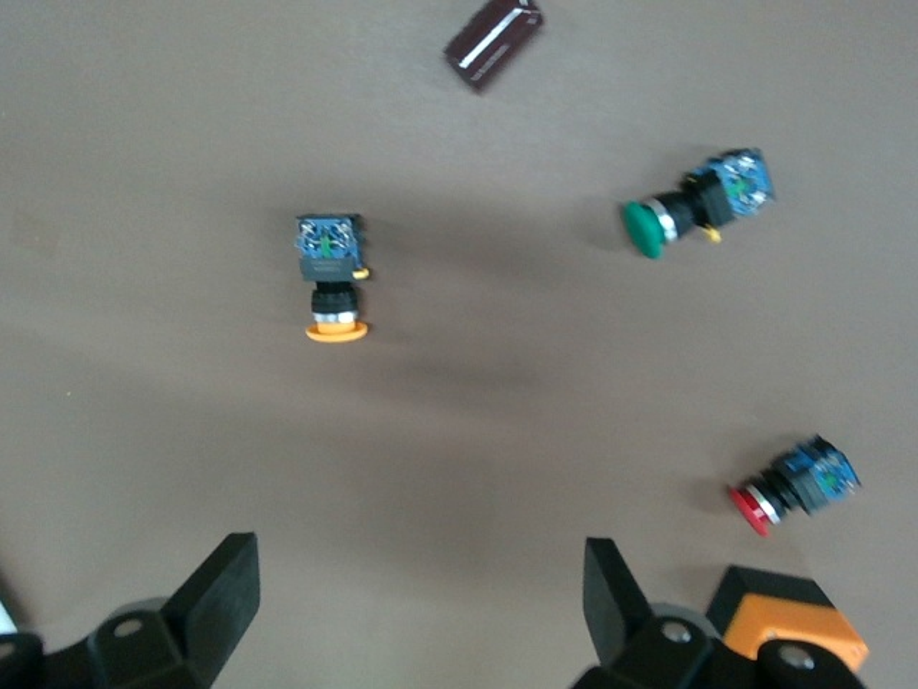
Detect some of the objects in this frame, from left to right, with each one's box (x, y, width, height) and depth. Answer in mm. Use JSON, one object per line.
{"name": "dark brown rectangular object", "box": [445, 0, 99, 90], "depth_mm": 291}
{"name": "orange and black block", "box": [707, 566, 162, 106], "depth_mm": 408}

